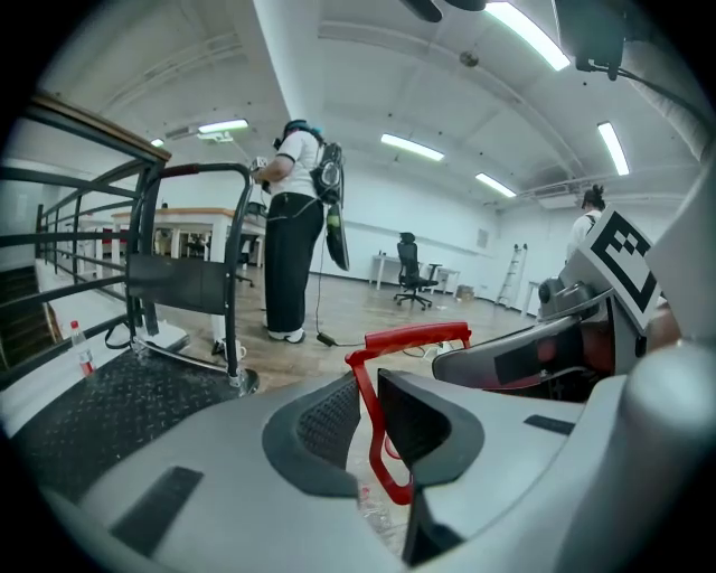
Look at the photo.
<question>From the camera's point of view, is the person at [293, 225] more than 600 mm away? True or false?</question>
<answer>true</answer>
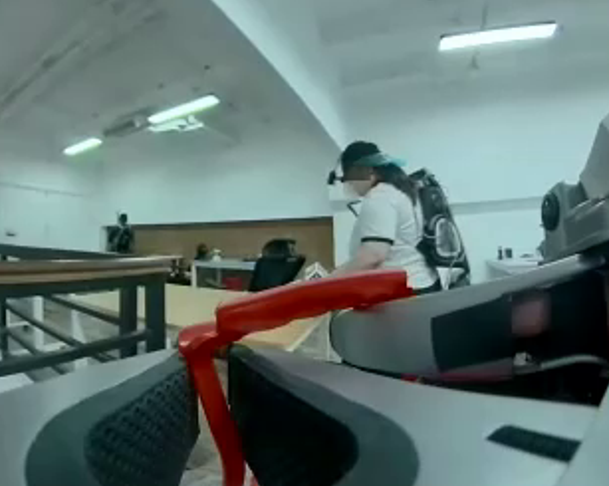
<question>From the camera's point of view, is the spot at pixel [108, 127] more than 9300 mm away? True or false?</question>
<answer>false</answer>
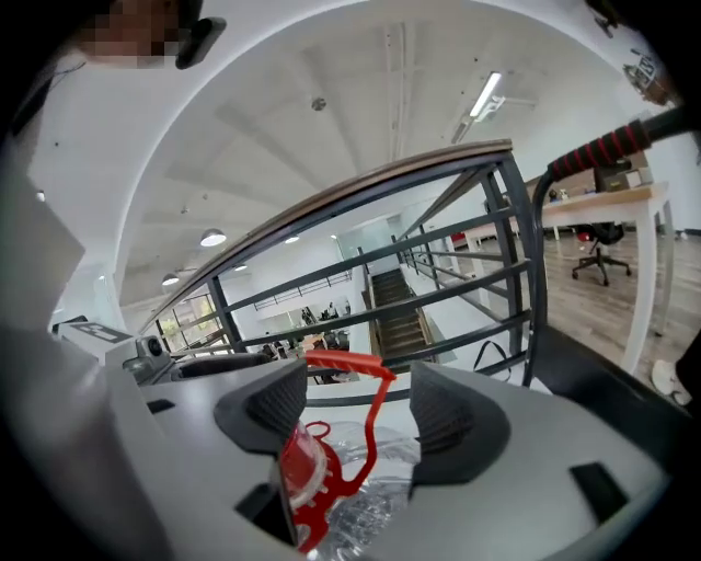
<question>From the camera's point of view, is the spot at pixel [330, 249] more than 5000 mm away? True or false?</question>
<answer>true</answer>
